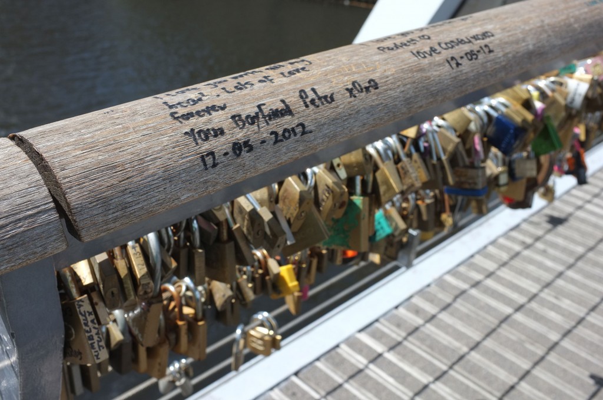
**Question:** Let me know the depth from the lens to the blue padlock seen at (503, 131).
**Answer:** 105.7 centimeters.

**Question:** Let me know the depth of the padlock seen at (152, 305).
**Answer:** 81.4 centimeters.

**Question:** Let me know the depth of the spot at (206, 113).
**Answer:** 64.9 centimeters.

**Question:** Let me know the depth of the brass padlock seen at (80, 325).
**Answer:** 72.5 centimeters.

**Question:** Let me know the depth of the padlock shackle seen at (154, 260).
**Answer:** 74.2 centimeters.

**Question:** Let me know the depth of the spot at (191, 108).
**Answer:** 64.8 centimeters.

